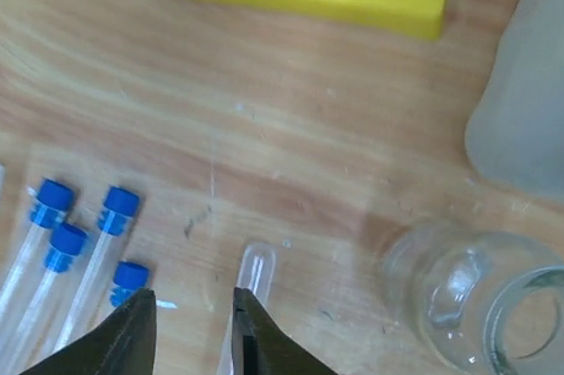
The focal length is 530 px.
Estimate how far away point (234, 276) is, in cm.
21.0
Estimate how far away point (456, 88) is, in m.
0.20
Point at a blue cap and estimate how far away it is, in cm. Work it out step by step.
Location: (55, 196)
Edge pixels: (40, 225), (61, 184)
Size in pixels = √((61 - 40)² + (225 - 184)²) = 46 px
Physical size ≈ 1.8 cm
Depth = focal length × physical size / size in pixels = 530 × 1.8 / 46 = 20.7 cm
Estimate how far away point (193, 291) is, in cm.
21.2
